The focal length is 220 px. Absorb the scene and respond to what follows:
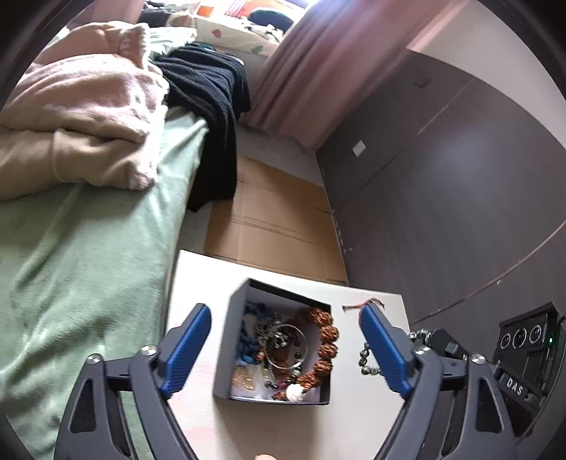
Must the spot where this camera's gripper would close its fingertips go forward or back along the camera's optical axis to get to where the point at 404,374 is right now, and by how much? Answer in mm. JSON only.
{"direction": "back", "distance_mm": 67}

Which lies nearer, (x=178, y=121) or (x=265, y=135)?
(x=178, y=121)

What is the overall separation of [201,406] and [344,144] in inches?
59.12

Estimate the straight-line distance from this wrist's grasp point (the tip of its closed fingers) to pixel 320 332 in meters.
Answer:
0.098

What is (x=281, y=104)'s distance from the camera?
3.914 ft

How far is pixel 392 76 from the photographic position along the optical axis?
37.57 inches

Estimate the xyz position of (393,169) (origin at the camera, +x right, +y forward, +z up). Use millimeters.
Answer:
(528, 925, 375)

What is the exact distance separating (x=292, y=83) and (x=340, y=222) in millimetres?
918

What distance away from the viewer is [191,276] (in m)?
0.231

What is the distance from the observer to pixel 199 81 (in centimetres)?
39.2

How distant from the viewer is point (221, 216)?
864mm

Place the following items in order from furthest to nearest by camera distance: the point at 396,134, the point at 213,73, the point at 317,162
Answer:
the point at 317,162, the point at 396,134, the point at 213,73

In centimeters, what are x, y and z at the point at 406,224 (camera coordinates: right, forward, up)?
(51.2, 81.0, 8.9)

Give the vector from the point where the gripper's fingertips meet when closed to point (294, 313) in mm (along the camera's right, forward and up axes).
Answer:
(11, 115, -43)

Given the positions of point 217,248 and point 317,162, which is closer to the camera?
point 217,248

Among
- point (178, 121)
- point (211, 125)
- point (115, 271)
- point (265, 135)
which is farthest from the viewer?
point (265, 135)

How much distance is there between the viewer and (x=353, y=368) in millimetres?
275

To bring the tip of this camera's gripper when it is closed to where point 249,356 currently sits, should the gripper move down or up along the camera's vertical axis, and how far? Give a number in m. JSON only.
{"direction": "down", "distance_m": 0.077}

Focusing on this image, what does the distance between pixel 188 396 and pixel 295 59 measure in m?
1.469

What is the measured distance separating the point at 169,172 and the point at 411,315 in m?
0.858

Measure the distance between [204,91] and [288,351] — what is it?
551mm

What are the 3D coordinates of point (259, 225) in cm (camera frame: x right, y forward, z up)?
(-11.3, 94.3, 9.0)

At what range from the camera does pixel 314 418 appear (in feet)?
0.676

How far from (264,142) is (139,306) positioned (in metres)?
1.397

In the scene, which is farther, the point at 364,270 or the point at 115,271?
the point at 364,270

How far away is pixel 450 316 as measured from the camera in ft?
1.811

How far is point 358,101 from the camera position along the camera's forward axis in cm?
119.3
